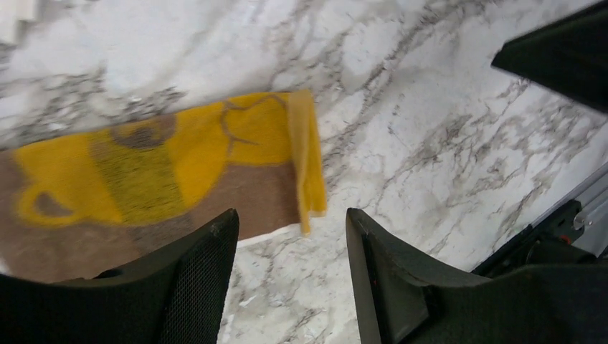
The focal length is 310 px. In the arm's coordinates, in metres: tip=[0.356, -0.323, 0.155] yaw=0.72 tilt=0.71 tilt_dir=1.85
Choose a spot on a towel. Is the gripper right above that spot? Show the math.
Towel: pixel (110, 190)
Where the gripper would land: (244, 163)
Error right in the picture ~ -0.100 m
Error up in the picture ~ -0.012 m
Picture right, in the arm's axes = (cos(yaw), sin(yaw)) = (cos(0.72), sin(0.72)) = (0.752, 0.659)
Picture up, in the arm's axes = (-sin(yaw), cos(yaw)) = (-0.659, 0.752)
Move = error right * picture right + error up * picture up = -0.100 * (0.752, 0.659) + (-0.012) * (-0.659, 0.752) = (-0.067, -0.075) m
New position = tip + move = (0.356, -0.323) + (-0.067, -0.075) = (0.289, -0.398) m
Distance to move = sqrt((-0.067)**2 + (-0.075)**2) = 0.101 m
Lined up (within 0.02 m)? 0.101 >= 0.02, so no
